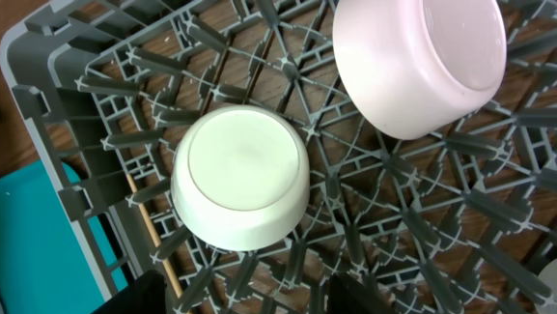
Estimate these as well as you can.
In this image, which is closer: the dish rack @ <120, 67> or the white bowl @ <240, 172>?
The white bowl.
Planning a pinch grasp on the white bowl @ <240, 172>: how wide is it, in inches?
3.9 in.
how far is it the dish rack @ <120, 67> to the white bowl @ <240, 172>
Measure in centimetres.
19.6 cm.
